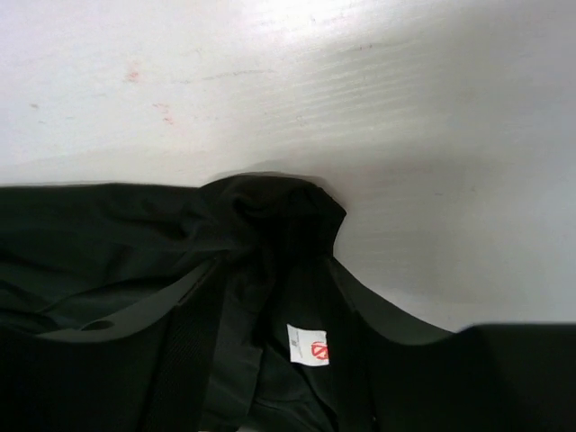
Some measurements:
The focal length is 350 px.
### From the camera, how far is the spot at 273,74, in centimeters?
12.8 centimetres

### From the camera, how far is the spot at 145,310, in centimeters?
8.6 centimetres

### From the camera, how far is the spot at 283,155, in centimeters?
14.6 centimetres

